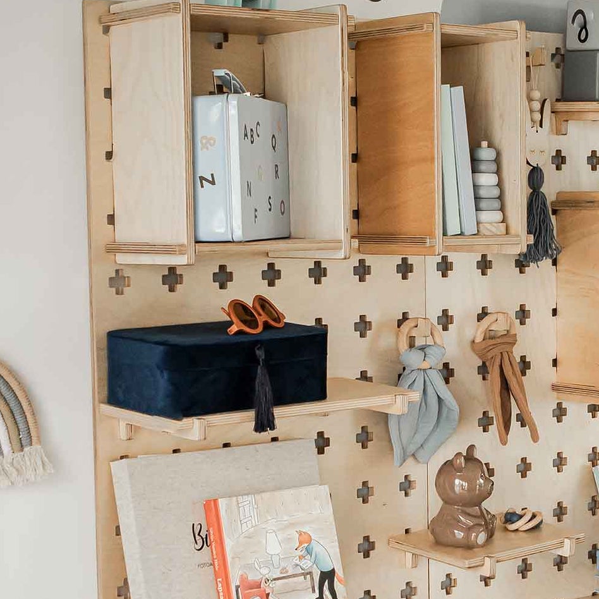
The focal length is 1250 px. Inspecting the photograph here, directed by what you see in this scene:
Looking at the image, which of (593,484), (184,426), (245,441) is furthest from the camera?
(593,484)

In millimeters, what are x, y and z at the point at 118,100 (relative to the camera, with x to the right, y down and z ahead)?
(-222, -244, 1581)

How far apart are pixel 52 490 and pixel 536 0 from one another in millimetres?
1073

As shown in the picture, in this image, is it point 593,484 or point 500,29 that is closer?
point 500,29

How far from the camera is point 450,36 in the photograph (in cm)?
172

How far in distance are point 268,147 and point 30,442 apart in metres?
0.47

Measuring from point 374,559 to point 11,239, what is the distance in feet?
2.31

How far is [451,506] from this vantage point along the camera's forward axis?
1803mm

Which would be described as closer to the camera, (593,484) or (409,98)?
(409,98)

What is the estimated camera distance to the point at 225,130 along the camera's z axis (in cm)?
150

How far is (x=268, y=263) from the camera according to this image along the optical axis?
1.74 m

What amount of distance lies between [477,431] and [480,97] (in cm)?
53

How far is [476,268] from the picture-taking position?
194 cm

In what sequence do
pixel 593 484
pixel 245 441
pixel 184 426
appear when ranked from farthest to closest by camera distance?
pixel 593 484, pixel 245 441, pixel 184 426

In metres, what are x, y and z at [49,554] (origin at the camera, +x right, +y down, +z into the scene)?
(-0.32, 0.32, 1.60)

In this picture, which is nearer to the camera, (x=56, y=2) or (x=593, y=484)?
(x=56, y=2)

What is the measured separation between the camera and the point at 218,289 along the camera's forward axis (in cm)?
171

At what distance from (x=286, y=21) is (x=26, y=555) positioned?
0.74 meters

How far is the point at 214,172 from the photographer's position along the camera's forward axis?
151cm

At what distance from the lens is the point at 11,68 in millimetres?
1568

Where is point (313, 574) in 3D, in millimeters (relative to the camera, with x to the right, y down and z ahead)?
(19, 366, 1656)

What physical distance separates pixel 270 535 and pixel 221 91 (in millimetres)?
577

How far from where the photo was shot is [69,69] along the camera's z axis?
1.60 metres
